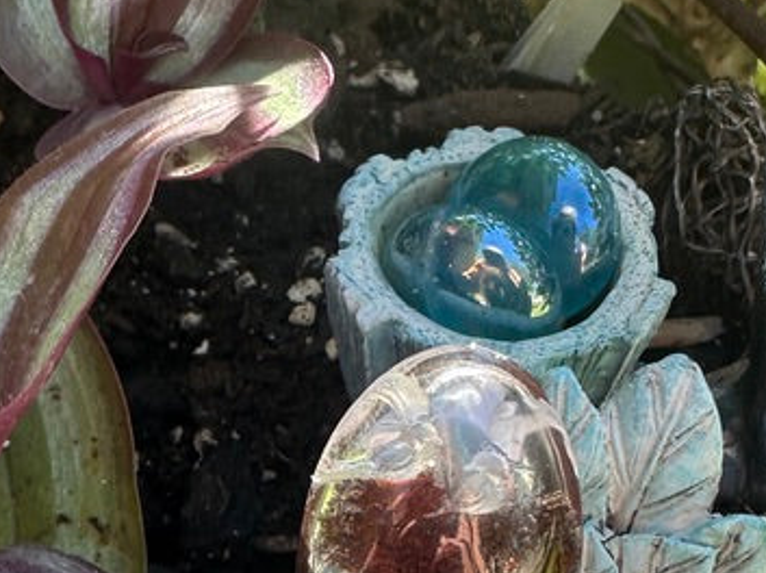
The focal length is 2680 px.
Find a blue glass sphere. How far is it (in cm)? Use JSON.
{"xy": [552, 211], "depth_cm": 45.6}
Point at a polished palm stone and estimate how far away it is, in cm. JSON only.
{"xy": [441, 539], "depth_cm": 40.3}
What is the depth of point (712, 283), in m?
0.499
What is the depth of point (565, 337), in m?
0.456
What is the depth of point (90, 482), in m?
0.437
